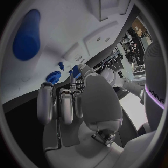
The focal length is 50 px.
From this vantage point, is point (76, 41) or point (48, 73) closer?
point (76, 41)

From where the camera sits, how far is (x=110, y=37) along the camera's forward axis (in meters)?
0.13

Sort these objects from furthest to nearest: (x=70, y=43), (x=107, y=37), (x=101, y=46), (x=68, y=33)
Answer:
(x=101, y=46) > (x=107, y=37) > (x=70, y=43) > (x=68, y=33)

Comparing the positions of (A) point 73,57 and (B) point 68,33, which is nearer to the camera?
(B) point 68,33

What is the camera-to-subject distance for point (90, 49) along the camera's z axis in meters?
0.14

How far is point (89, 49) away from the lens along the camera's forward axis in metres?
0.14

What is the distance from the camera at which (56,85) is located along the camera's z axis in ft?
1.03

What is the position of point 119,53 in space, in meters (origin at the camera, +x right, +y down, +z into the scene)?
(1.151, -0.747, 1.068)

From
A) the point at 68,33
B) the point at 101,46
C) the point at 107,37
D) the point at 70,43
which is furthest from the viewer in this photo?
the point at 101,46

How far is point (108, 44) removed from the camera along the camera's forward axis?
0.18 metres

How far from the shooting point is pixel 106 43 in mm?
157

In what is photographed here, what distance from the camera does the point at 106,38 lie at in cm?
12.1

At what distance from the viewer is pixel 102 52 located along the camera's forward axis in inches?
11.24

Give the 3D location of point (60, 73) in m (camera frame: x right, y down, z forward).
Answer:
(-0.085, -0.030, 0.163)

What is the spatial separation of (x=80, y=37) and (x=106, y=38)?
10.2 centimetres

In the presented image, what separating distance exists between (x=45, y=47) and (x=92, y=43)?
11.9cm

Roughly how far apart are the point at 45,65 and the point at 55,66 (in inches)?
1.41

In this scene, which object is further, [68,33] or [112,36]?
[112,36]

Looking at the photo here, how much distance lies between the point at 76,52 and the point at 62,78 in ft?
0.60

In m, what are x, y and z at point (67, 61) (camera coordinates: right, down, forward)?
(-0.051, -0.059, 0.143)

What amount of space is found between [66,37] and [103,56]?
0.45m

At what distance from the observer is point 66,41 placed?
0.08m

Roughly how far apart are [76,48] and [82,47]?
0.094 feet
